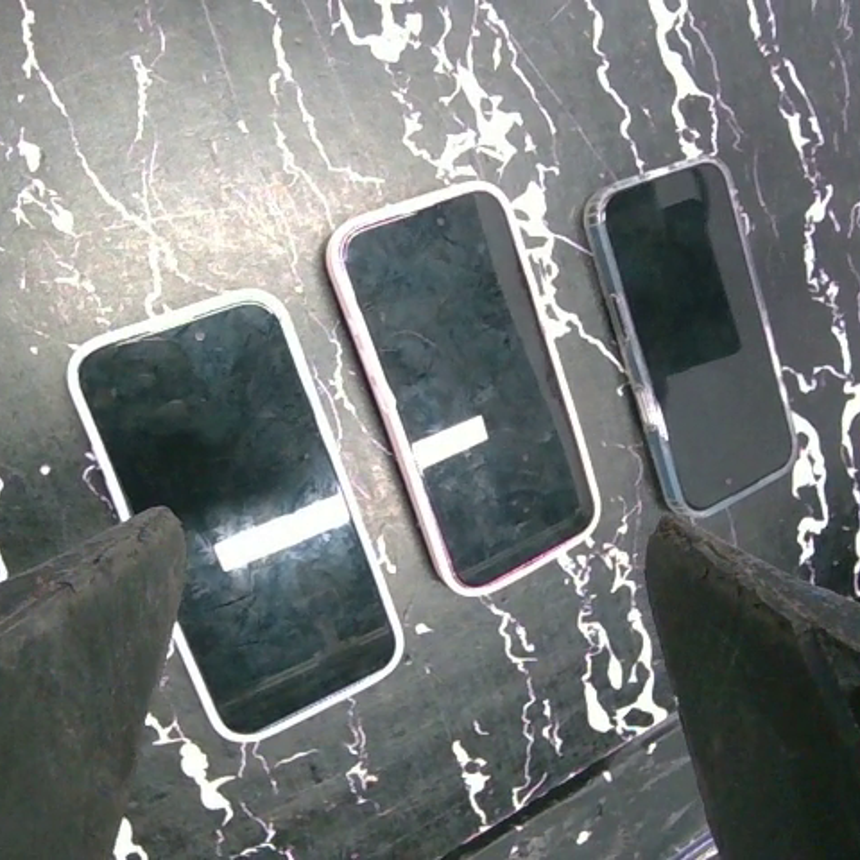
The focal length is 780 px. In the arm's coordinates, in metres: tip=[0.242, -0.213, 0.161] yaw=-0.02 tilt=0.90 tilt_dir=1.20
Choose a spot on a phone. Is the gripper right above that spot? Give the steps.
Phone: at (203, 421)
Going straight down, the gripper lands at: (267, 472)
Gap right in the picture ≈ -0.022 m
Gap up in the picture ≈ 0.019 m
Picture right, in the arm's axes = (cos(yaw), sin(yaw)) = (cos(-0.02), sin(-0.02)) = (1.000, -0.020)
Picture up, in the arm's axes = (-sin(yaw), cos(yaw)) = (0.020, 1.000)
Move = gap right × picture right + gap up × picture up = -0.022 × (1.000, -0.020) + 0.019 × (0.020, 1.000) = (-0.022, 0.019) m
New position = tip + move = (0.242, -0.213) + (-0.022, 0.019) = (0.220, -0.194) m
Distance to move = √((-0.022)² + 0.019²) = 0.029 m
Lined up (within 0.02 m)? 0.029 ≥ 0.02, so no
